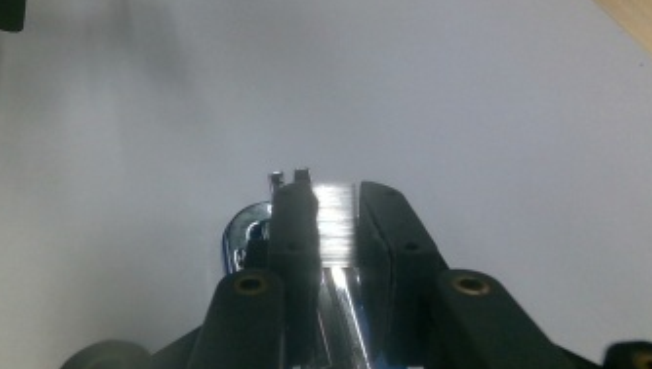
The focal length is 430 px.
[INFO] the spot at (147,174) camera distance: 19cm
[INFO] range to the spot at (420,116): 22cm
[INFO] the spot at (594,295) depth value: 17cm
[INFO] estimated depth of the spot at (207,215): 18cm
[INFO] the spot at (524,172) range from camera: 21cm
[INFO] the spot at (127,248) observed depth: 17cm
